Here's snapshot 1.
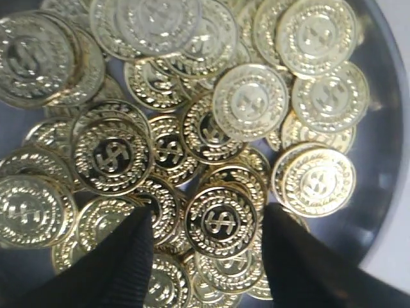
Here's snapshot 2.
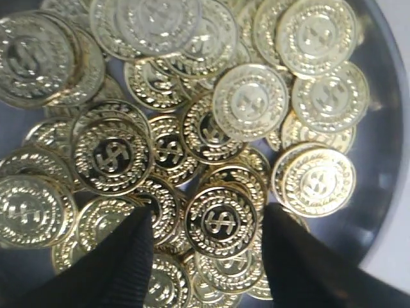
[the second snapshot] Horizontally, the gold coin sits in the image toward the right.
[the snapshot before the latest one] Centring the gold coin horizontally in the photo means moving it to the left.
